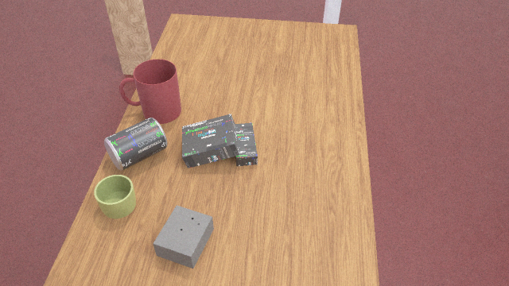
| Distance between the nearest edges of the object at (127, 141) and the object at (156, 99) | 3.8 cm |
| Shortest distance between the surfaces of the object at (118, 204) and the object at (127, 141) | 3.5 cm |
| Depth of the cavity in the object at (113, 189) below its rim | 4.3 cm |
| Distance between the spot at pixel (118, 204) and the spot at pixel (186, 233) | 14.2 cm |
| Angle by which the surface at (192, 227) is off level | 0 deg |
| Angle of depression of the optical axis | 46 deg |
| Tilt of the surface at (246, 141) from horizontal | 0 deg |
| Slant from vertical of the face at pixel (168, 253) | 1 deg |
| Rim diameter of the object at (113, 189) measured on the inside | 6.4 cm |
